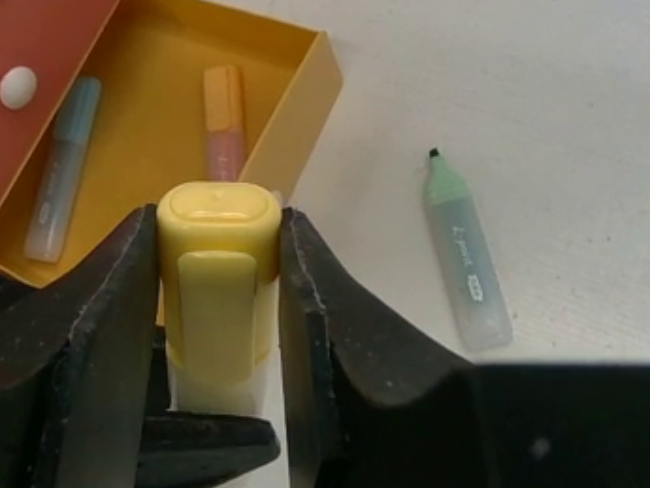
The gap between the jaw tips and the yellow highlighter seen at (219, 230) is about 1.7 centimetres.
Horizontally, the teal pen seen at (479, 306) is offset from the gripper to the right.
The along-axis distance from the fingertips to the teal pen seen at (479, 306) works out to 8.4 centimetres.
